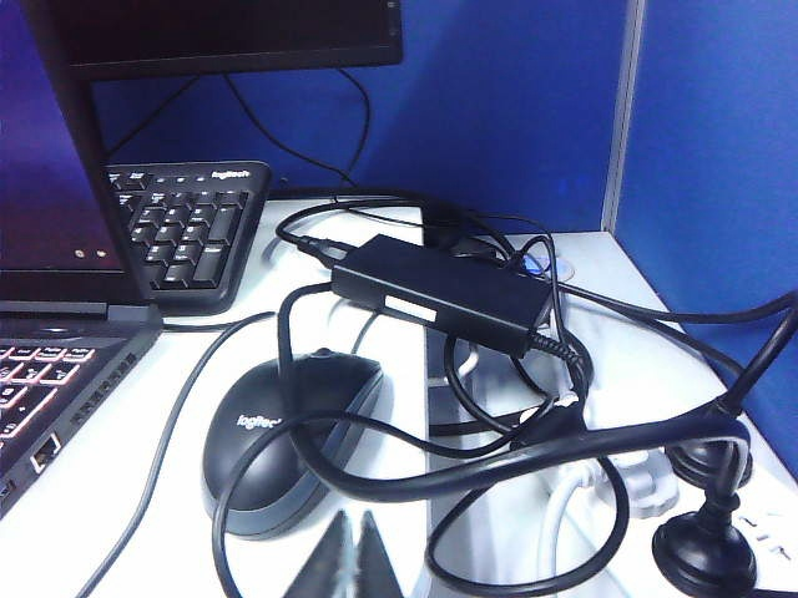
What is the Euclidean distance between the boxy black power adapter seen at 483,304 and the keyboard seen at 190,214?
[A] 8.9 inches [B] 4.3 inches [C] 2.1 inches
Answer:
[A] 8.9 inches
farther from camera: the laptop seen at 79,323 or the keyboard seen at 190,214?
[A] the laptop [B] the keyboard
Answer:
[B] the keyboard
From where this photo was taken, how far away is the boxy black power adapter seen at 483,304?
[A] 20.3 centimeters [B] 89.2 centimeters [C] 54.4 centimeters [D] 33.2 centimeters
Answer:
[D] 33.2 centimeters
